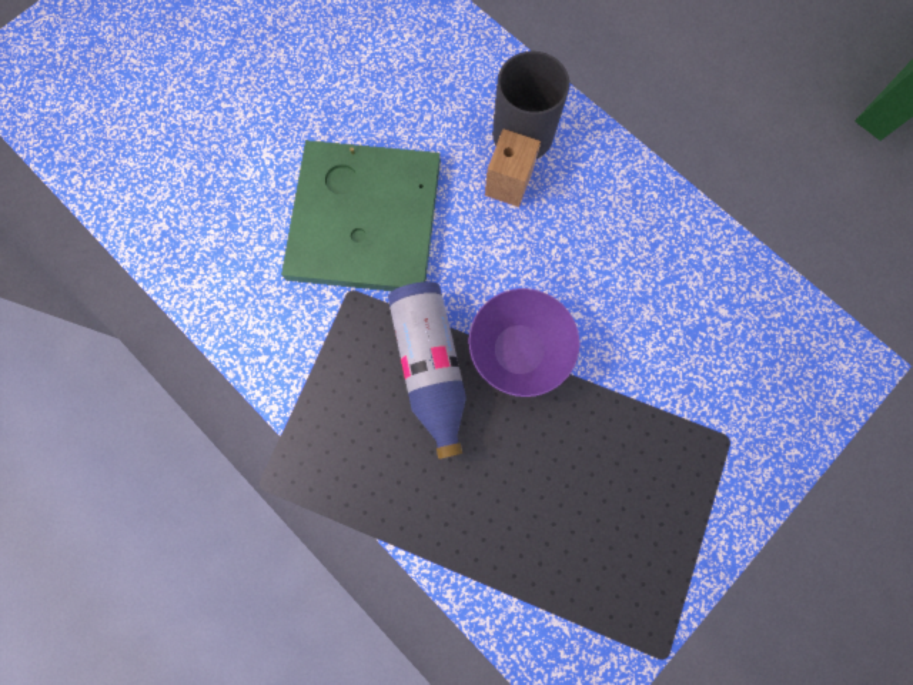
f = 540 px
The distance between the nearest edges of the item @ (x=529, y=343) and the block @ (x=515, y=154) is 13.6 cm.
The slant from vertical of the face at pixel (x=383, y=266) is 90 degrees.
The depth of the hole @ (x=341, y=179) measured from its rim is 0.7 cm.
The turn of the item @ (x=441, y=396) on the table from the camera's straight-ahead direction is 13 degrees.
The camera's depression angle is 78 degrees.
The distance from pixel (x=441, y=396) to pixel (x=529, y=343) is 15.1 cm.
